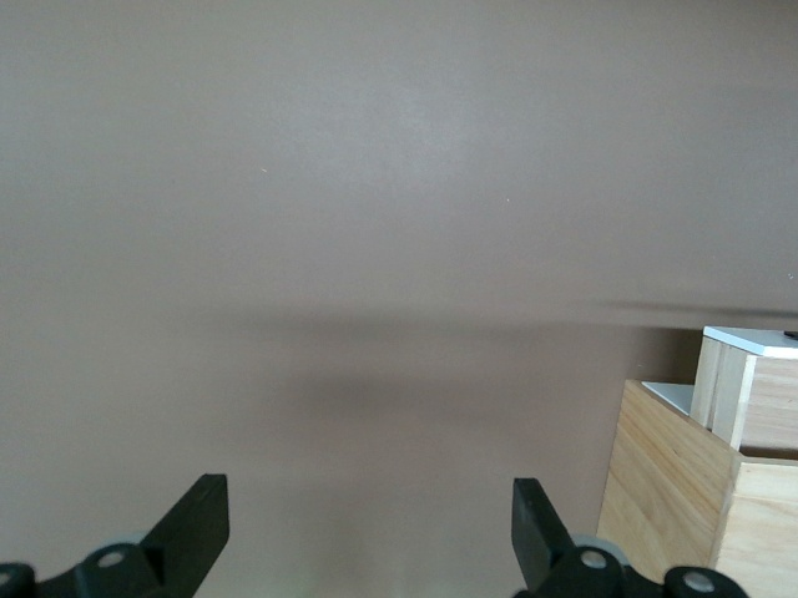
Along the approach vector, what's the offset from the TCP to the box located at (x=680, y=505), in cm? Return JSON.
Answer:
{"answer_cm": 29.3}
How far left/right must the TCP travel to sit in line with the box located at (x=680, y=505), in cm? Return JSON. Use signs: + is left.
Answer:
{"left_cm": -28.2}
